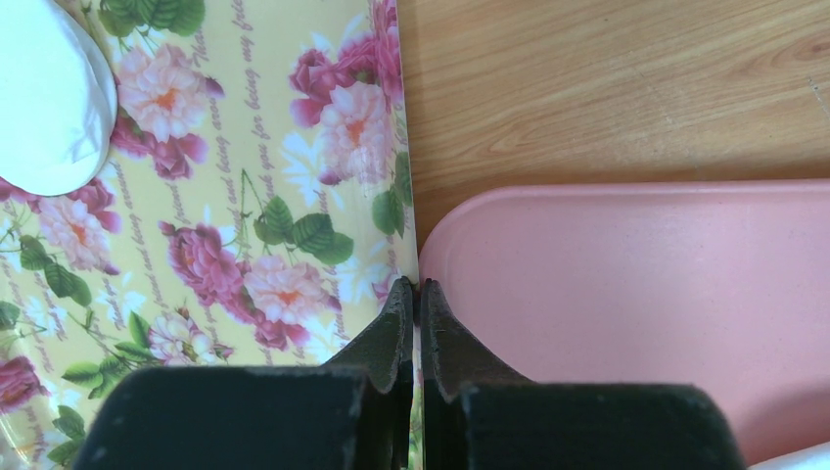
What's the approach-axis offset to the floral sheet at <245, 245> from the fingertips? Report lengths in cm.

About 1.9 cm

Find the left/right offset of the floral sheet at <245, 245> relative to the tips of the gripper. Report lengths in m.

0.067 m left

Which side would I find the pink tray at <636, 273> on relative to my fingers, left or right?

Right

